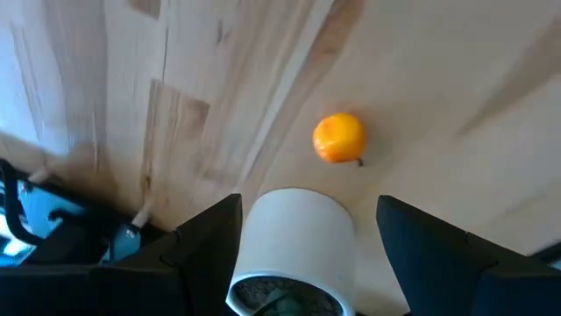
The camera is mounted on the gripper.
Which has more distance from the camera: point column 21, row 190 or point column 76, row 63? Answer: point column 21, row 190
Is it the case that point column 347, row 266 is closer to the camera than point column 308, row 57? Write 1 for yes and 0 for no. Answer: 0
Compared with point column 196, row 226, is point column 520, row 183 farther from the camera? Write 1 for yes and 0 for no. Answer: 1
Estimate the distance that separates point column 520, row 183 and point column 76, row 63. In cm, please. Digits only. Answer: 31.5
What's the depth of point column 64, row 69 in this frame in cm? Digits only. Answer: 20.4
